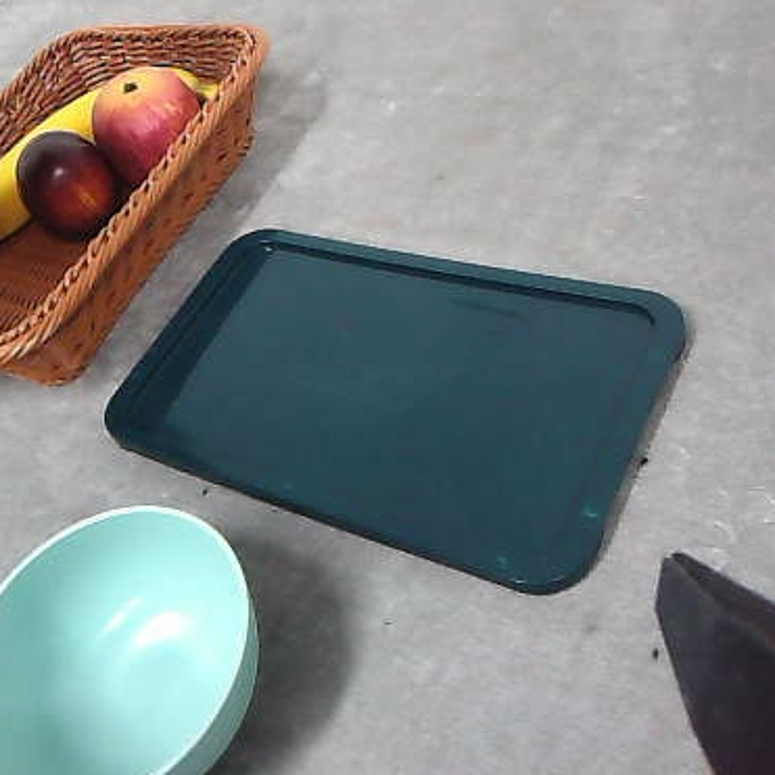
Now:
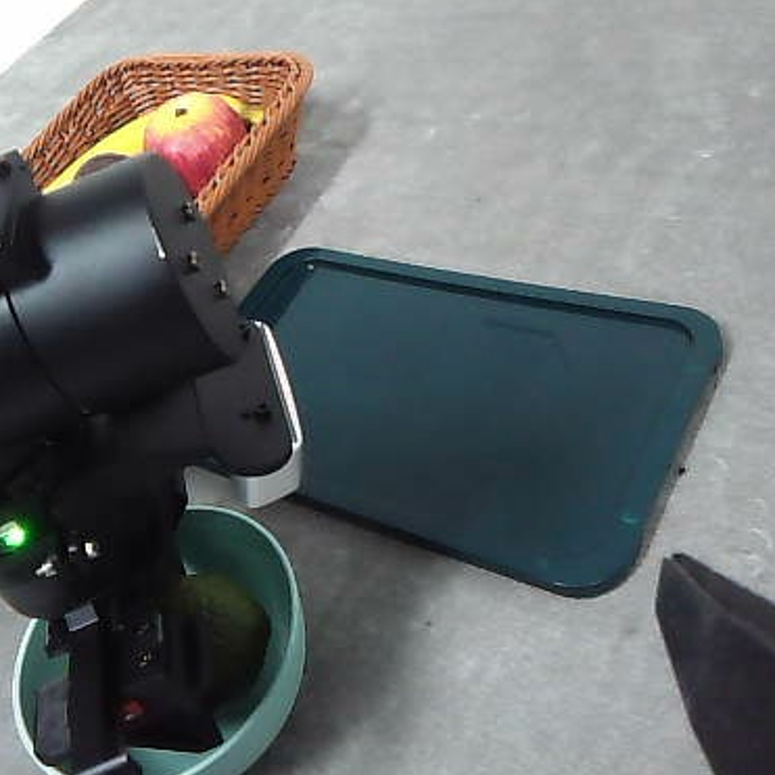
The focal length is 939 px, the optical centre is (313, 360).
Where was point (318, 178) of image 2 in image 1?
[276, 155]
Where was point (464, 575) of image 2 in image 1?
[423, 571]
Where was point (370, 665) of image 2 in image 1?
[327, 667]
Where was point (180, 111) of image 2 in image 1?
[130, 86]
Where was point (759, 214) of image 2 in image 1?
[724, 192]
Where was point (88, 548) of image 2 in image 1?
moved
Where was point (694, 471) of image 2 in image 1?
[657, 461]
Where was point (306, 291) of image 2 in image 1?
[263, 274]
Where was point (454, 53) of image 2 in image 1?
[415, 23]
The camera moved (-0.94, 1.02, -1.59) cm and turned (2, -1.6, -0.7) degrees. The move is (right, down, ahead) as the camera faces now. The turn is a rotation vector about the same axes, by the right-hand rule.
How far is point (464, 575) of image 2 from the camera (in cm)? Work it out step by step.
Match in image 1: (423, 571)
Lens distortion: small
Corrected for the turn = (423, 571) rotated by (-2, 1.6, 0.7) degrees = (448, 608)
Shift in y = 608 - 575 = 33 px
Pixels from centre = 608 - 360 = 248 px
Depth = (focal length × move down - pixels from centre × move ahead) / shift = (939 × 1.02 - 248 × (-1.59)) / 33 = (957.78 - (-394.32)) / 33 = 1352.1 / 33 = 41.0 cm
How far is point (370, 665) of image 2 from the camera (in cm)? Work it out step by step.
Match in image 1: (327, 667)
Lens distortion: small
Corrected for the turn = (327, 667) rotated by (-2, 1.6, 0.7) degrees = (350, 704)
Shift in y = 704 - 665 = 39 px
Pixels from centre = 704 - 360 = 344 px
Depth = (focal length × move down - pixels from centre × move ahead) / shift = (939 × 1.02 - 344 × (-1.59)) / 39 = (957.78 - (-546.96)) / 39 = 1504.74 / 39 = 38.6 cm
